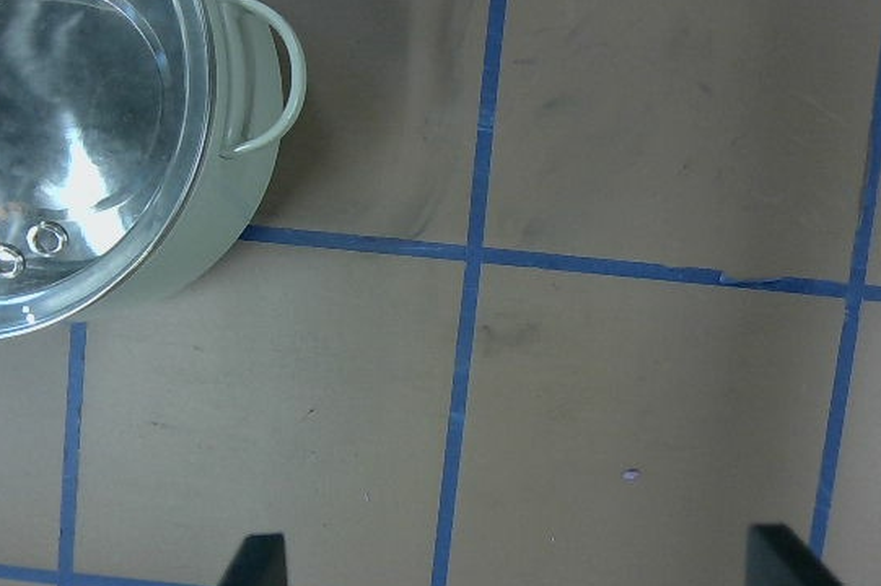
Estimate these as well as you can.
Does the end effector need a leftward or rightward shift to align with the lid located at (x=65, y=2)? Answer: Easy: left.
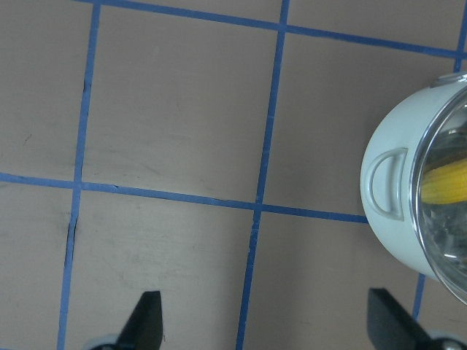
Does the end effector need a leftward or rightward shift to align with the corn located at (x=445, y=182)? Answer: Easy: right.
